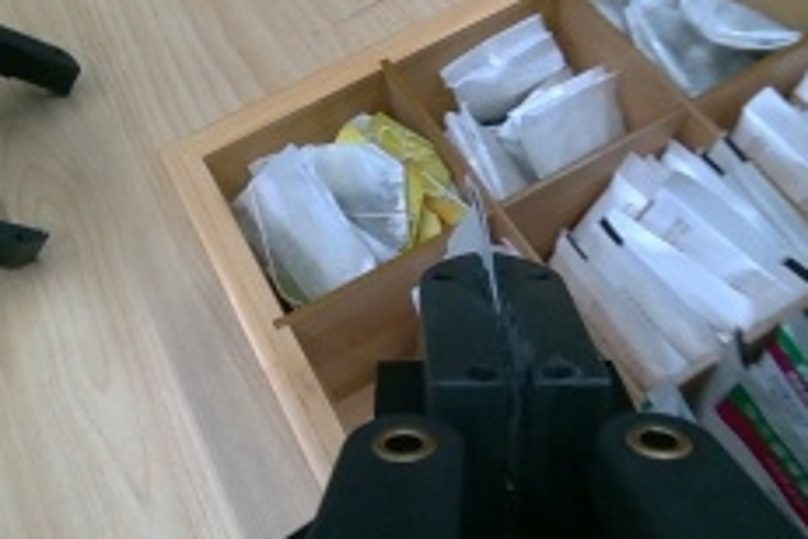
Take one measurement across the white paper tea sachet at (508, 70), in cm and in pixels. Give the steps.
Real size ≈ 3.9 cm
Edges: (460, 100), (555, 41)
Size in pixels = √((555 - 460)² + (100 - 41)²) = 112 px
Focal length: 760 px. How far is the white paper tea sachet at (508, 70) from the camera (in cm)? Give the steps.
Distance = focal length · real size / size in pixels = 760 · 3.9 / 112 = 26.5 cm
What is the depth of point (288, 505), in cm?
26.0
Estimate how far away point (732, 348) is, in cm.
19.0
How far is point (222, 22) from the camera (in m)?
0.383
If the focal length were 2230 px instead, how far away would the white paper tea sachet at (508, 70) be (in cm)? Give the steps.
Distance = focal length · real size / size in pixels = 2230 · 3.9 / 112 = 77.7 cm
